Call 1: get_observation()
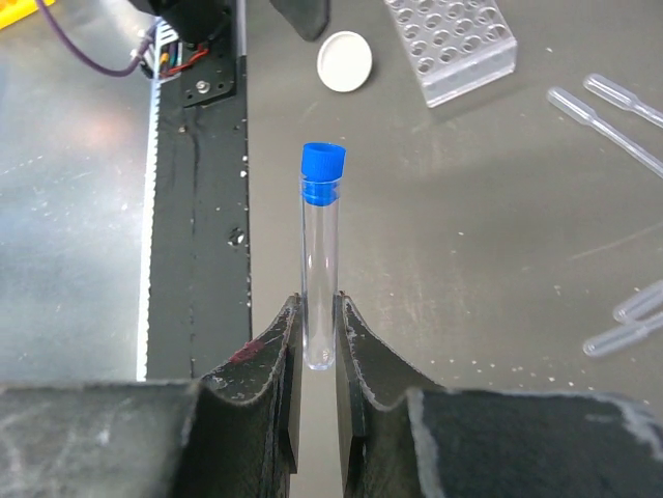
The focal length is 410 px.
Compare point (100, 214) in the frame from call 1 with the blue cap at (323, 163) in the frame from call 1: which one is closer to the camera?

the blue cap at (323, 163) in the frame from call 1

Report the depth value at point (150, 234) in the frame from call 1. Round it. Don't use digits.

forty-three centimetres

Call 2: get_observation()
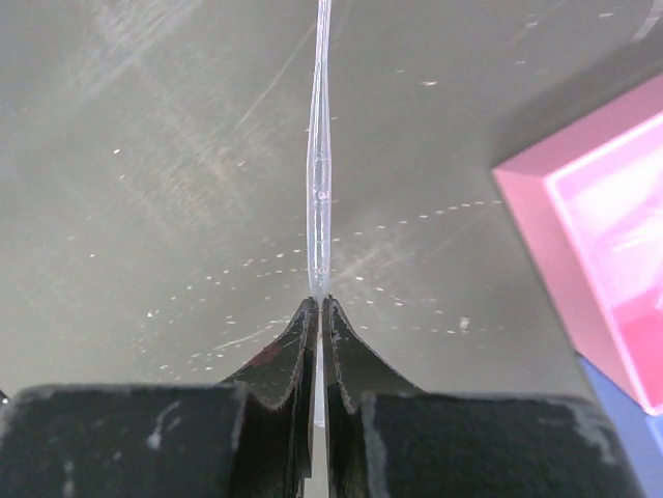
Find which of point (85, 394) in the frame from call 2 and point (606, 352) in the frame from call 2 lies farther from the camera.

point (606, 352) in the frame from call 2

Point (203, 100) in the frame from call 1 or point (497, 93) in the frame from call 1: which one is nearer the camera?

point (497, 93) in the frame from call 1

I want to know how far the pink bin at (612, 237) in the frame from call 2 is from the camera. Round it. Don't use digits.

twenty-six centimetres

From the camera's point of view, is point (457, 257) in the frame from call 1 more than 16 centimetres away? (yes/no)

yes

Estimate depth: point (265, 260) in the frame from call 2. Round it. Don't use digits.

twenty-seven centimetres

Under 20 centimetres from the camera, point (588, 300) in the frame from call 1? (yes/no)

no

